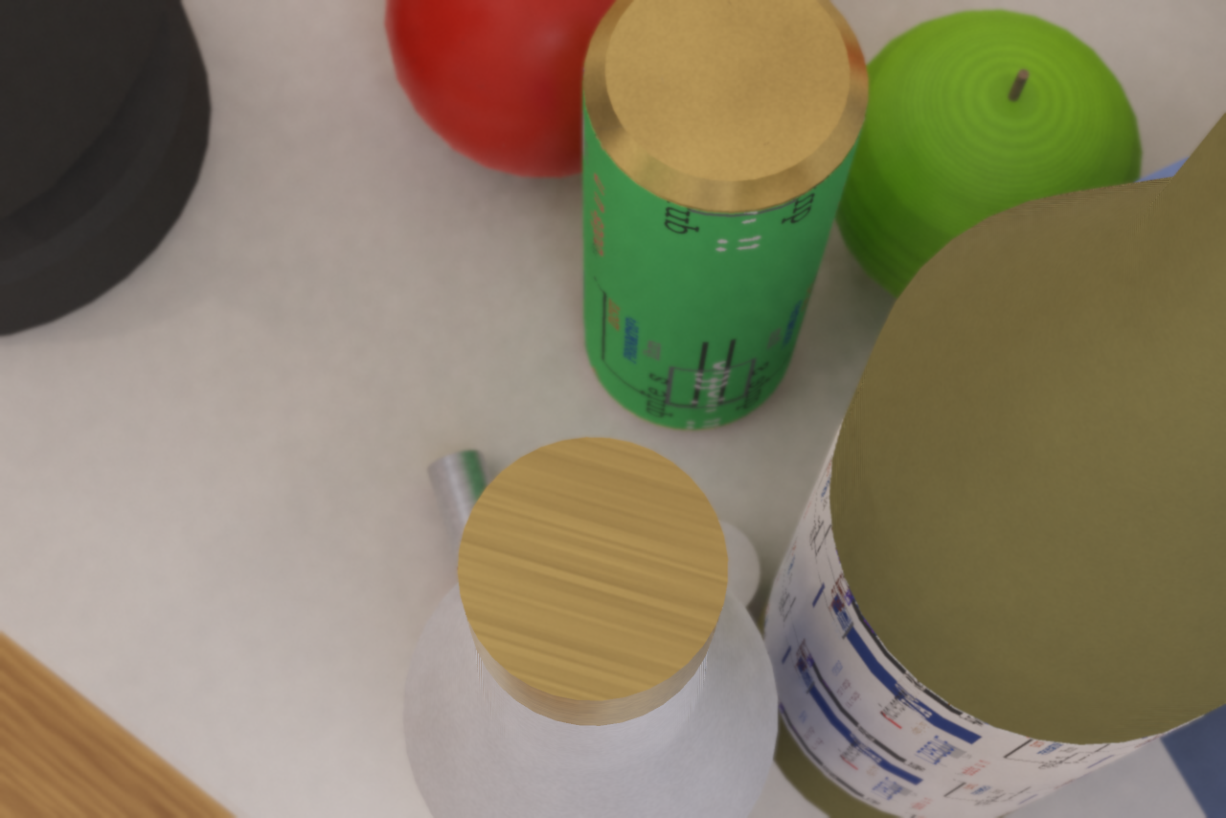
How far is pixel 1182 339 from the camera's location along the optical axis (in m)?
0.192

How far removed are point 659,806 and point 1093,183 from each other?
0.209 metres

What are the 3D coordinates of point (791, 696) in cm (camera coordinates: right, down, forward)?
(3.6, 5.8, 36.4)

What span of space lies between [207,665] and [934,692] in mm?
211

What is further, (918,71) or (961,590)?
(918,71)

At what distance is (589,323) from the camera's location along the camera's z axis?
423 millimetres

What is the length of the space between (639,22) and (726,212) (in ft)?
0.131

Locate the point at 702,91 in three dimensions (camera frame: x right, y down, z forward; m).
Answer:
(0.016, -0.058, 0.327)

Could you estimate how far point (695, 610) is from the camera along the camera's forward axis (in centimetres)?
19.7

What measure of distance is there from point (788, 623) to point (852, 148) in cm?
9.1

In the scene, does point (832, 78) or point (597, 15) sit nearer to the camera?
point (832, 78)

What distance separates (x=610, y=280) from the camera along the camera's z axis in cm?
37.9

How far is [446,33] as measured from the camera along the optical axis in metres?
0.413

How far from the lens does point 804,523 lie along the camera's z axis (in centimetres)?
32.4

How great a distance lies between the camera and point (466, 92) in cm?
41.8

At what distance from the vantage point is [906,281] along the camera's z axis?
0.421m
